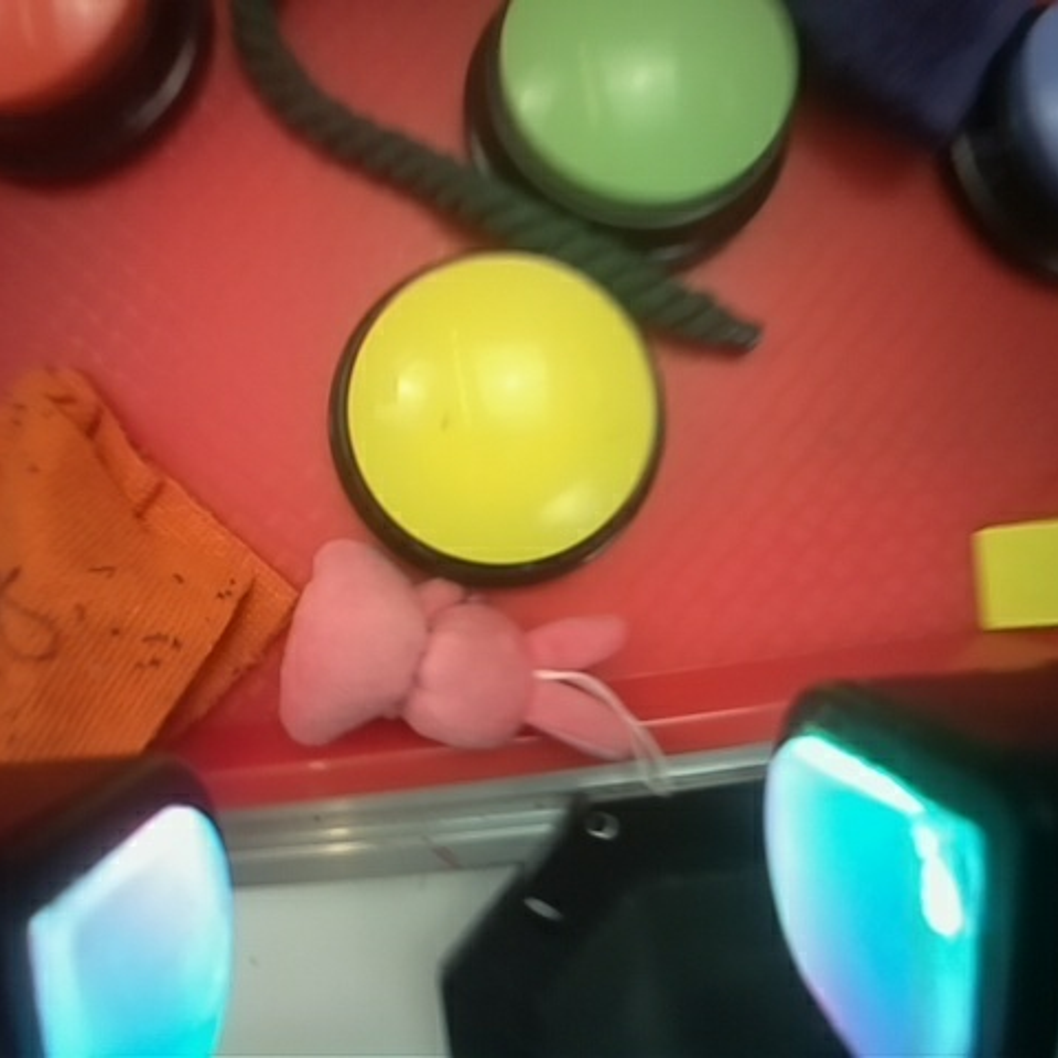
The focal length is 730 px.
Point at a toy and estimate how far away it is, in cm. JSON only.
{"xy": [382, 644], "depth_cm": 16.5}
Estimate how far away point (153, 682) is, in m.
0.17
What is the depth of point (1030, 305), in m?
0.20
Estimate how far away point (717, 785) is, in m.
0.19
